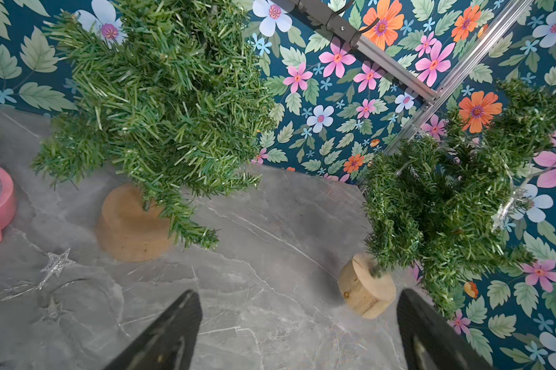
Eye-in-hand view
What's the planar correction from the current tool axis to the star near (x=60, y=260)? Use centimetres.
Move the gripper 31.5 centimetres to the left and 15.6 centimetres down.
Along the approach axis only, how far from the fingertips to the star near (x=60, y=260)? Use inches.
6.4 inches from the fingertips.
